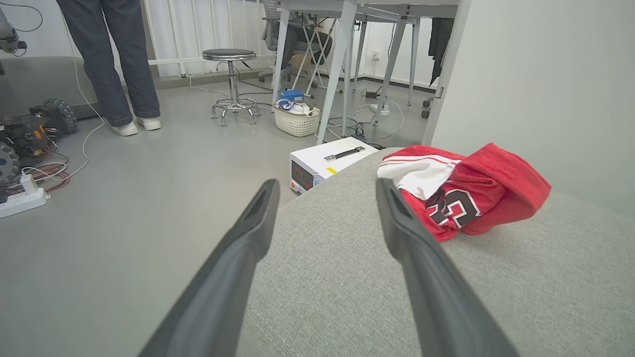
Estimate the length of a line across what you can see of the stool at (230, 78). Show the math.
Real size ≈ 40.1 cm
Edges: (228, 48), (233, 112)
Size in pixels = √((233 − 228)² + (112 − 48)²) = 64 px
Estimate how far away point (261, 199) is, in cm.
9.5
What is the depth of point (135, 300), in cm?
61.6
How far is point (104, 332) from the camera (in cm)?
54.4
